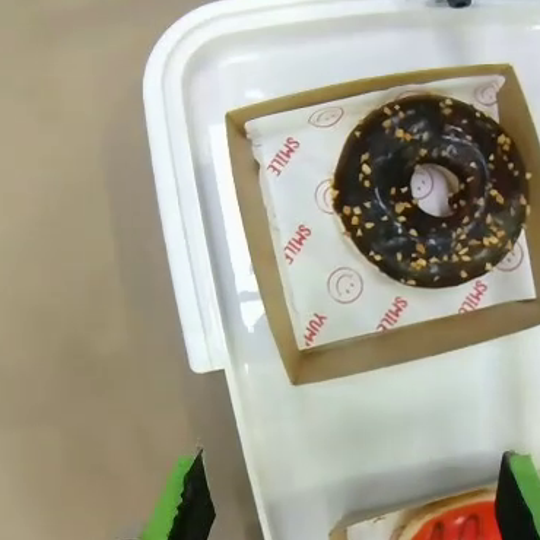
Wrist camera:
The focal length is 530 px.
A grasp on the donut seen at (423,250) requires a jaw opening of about 9.0 cm.
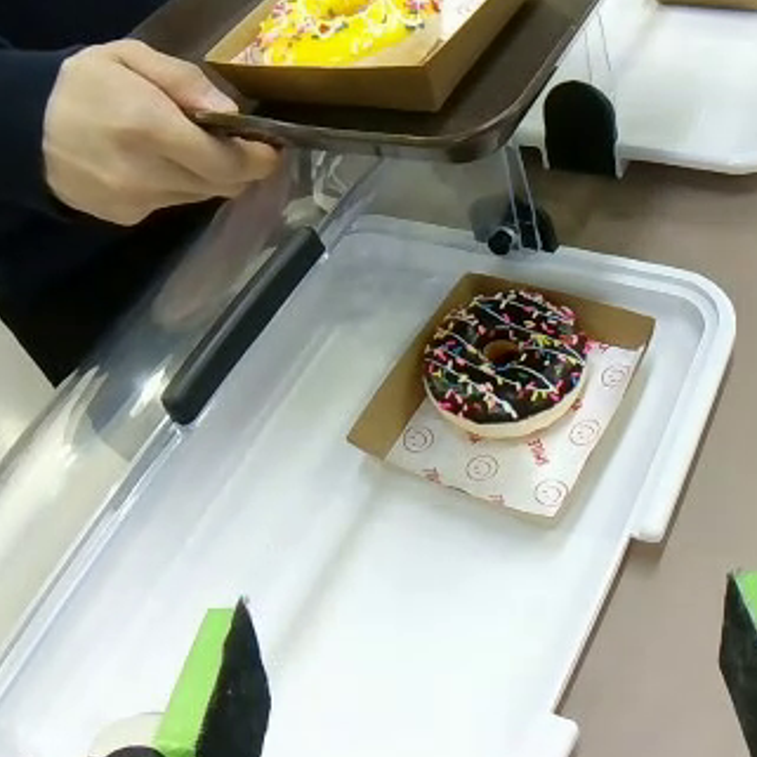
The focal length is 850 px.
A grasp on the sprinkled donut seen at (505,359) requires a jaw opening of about 9.1 cm.
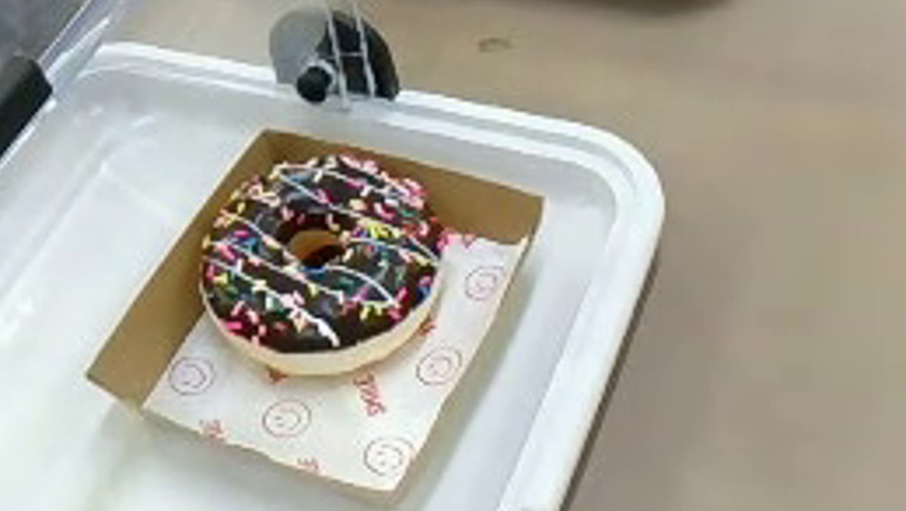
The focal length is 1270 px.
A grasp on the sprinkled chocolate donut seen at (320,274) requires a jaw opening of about 8.9 cm.
